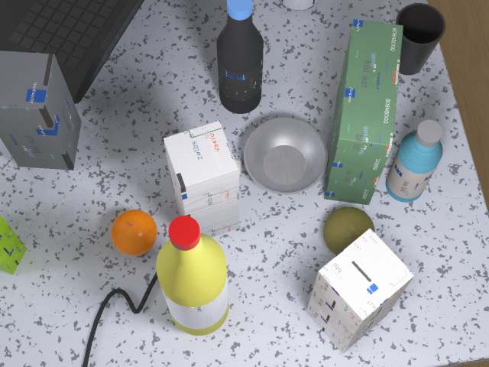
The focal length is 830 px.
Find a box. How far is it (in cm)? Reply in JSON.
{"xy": [364, 112], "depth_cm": 96.0}
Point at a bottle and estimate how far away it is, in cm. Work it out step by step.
Pixel: (193, 277)
Edges: (161, 286), (225, 264)
Size in pixels = sqrt((225 - 161)**2 + (286 - 264)**2) = 68 px
Physical size ~ 7.1 cm
Distance = focal length * physical size / size in pixels = 830 * 7.1 / 68 = 86.7 cm
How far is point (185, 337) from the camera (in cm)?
105.4
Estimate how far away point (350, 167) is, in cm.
101.5
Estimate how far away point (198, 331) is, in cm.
103.1
